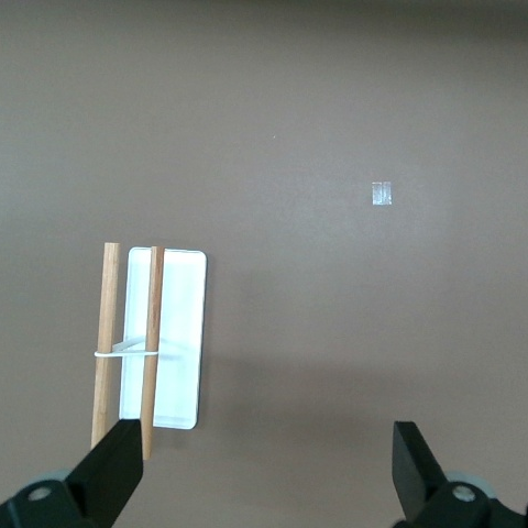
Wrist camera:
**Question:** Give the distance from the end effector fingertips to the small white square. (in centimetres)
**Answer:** 44.6 centimetres

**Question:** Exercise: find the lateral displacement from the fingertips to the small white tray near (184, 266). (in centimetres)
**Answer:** left by 13.9 centimetres

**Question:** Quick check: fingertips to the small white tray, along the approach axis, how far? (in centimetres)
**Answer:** 40.7 centimetres

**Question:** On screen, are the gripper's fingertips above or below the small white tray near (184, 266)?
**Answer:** below

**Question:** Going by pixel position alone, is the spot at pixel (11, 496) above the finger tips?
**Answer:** no

